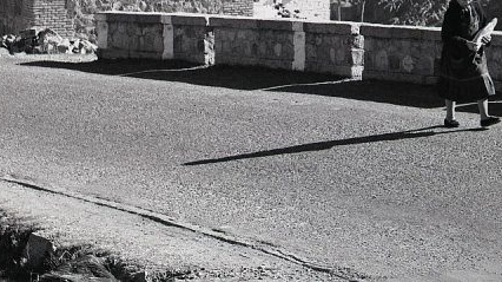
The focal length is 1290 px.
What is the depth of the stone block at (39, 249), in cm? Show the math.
Endpoints: (45, 235), (31, 269)
Actual size ≈ 28.0 cm
Size in pixels = sqrt((45 - 31)^2 + (269 - 235)^2) = 37 px
Depth = focal length * actual size / size in pixels = 1290 * 28.0 / 37 = 976.2 cm
